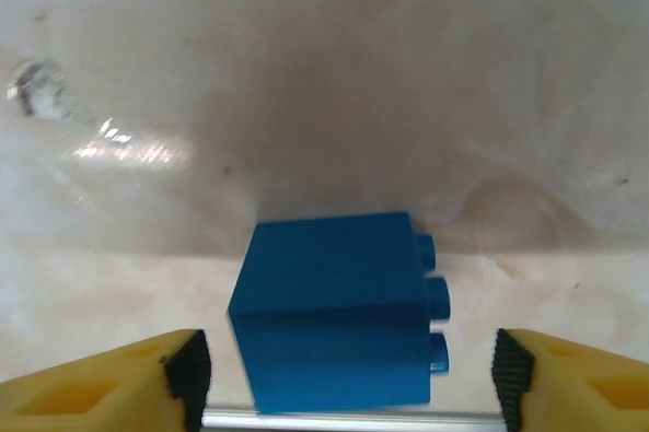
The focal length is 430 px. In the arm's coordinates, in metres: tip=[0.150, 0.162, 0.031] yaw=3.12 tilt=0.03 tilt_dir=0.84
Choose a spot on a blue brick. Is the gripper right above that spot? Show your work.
Blue brick: pixel (334, 306)
Spot straight below the gripper: (353, 350)
Offset right in the image ≈ -0.003 m
Offset up in the image ≈ 0.018 m
Image right, in the arm's axes = (cos(yaw), sin(yaw)) = (cos(3.12), sin(3.12)) = (-1.000, 0.022)
Image up, in the arm's axes = (-sin(yaw), cos(yaw)) = (-0.022, -1.000)
Move = offset right * image right + offset up * image up = -0.003 * (-1.000, 0.022) + 0.018 * (-0.022, -1.000) = (0.003, -0.018) m
Target = tip + move = (0.150, 0.162) + (0.003, -0.018) = (0.153, 0.144) m
Length of the move = sqrt(0.003^2 + (-0.018)^2) = 0.018 m
Lined up (within 0.02 m)? 0.018 < 0.02, so yes
